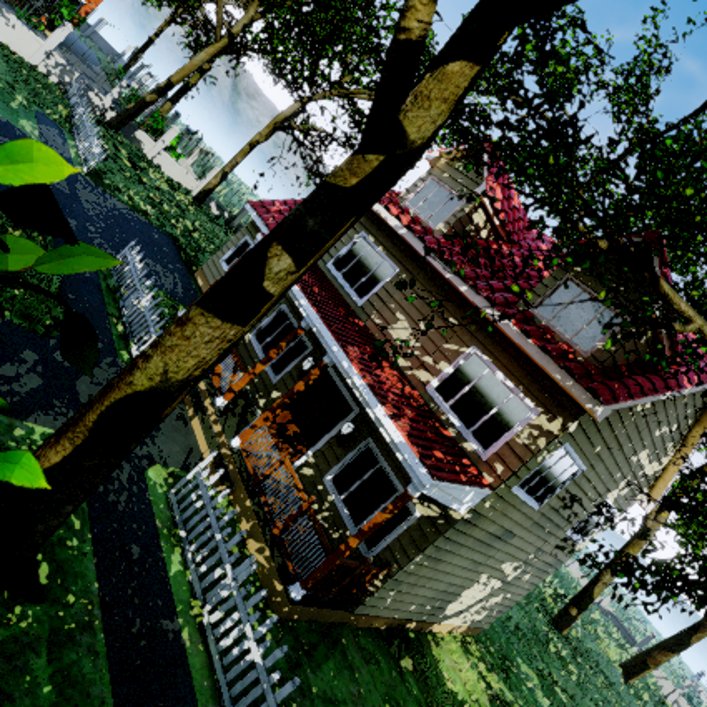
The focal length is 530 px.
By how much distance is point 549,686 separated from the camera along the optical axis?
1925 cm

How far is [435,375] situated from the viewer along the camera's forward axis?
462 inches

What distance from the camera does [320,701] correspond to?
8.82 metres

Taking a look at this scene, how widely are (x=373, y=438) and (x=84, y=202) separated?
1122cm

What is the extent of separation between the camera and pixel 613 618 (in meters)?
45.2

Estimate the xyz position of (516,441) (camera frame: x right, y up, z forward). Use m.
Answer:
(3.03, -1.57, 10.35)

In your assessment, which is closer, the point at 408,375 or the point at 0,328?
the point at 0,328

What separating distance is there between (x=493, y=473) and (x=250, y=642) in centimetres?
514

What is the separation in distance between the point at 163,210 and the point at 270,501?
51.3 feet

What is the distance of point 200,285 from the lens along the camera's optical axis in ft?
62.0

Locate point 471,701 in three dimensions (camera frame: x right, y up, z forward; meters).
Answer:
(2.68, -7.84, 13.50)

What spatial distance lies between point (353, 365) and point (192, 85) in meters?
27.7

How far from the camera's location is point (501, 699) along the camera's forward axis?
1496 cm

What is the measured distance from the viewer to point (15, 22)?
20559mm

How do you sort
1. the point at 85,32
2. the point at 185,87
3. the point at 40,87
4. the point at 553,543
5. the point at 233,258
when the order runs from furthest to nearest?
the point at 85,32
the point at 185,87
the point at 40,87
the point at 233,258
the point at 553,543

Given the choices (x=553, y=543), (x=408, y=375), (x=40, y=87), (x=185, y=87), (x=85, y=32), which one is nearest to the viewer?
(x=408, y=375)

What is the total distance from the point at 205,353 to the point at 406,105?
3.45 meters

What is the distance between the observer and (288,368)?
1390 centimetres

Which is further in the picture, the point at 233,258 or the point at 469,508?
the point at 233,258

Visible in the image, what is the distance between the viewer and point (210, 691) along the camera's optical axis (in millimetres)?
7270

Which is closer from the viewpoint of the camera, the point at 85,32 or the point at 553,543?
the point at 553,543

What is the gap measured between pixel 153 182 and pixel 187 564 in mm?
20599

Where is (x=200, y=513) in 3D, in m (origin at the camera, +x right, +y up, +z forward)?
(-2.41, -2.44, 8.68)
